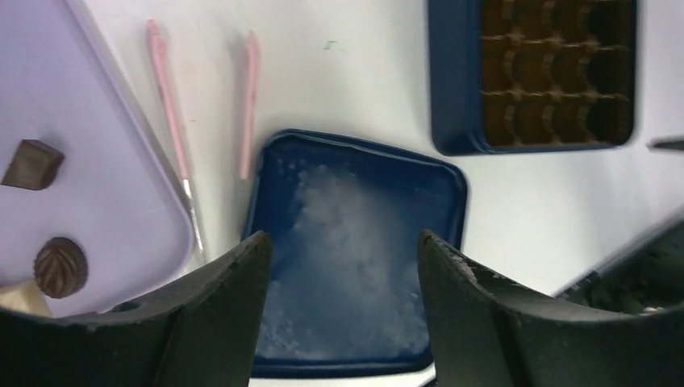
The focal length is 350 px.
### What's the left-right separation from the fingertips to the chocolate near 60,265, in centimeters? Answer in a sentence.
The off-center distance of the chocolate near 60,265 from the gripper centerline is 16.7 cm to the left.

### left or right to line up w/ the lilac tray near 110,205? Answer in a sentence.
For alignment with the lilac tray near 110,205, the direction of travel is left.

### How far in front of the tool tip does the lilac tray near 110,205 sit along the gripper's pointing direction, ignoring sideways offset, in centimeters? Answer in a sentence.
Only counting the approach direction, the lilac tray near 110,205 is forward of the fingertip plane by 5.7 cm.

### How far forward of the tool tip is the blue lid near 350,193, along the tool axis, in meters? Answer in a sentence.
Measured along the approach axis, the fingertips are short of the blue lid near 350,193 by 0.099 m.

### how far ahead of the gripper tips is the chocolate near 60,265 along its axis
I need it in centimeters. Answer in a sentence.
The gripper's remaining advance to be level with the chocolate near 60,265 is 1.7 cm.

